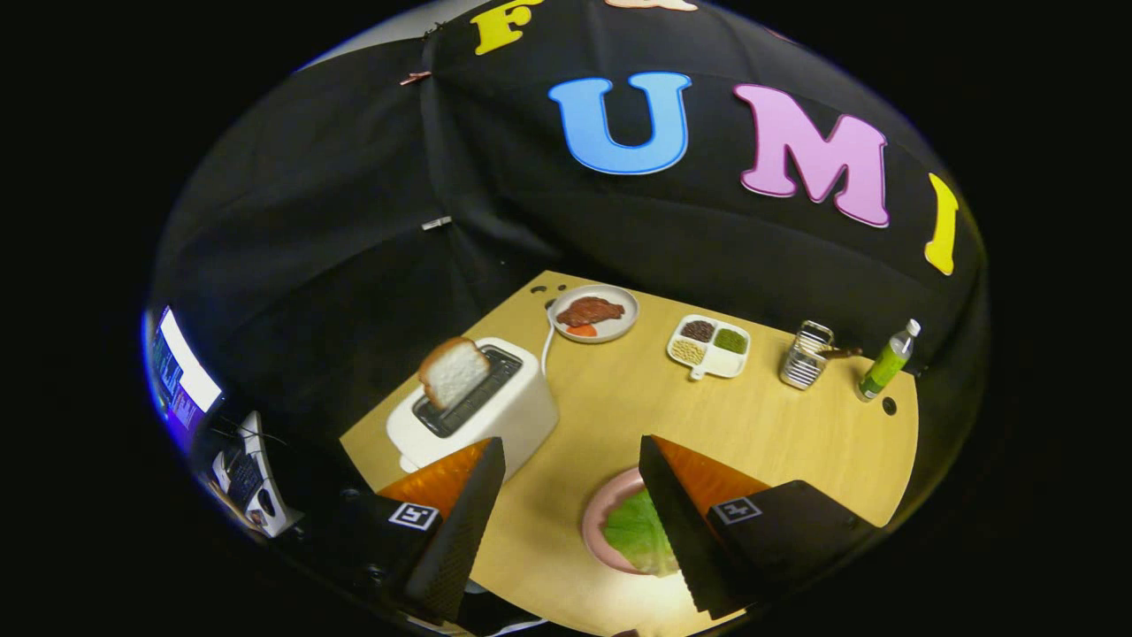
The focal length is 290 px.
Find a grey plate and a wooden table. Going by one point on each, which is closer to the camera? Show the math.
Grey plate: pixel (620, 330), depth ≈ 58.3 cm
Wooden table: pixel (795, 442), depth ≈ 33.1 cm
Depths: 33.1 < 58.3
Closer: wooden table
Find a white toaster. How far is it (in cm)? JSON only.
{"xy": [521, 410], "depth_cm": 33.8}
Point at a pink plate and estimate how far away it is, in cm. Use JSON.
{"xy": [596, 518], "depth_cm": 29.9}
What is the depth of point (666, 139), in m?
0.434
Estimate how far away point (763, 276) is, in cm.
53.6
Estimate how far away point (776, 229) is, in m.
0.446
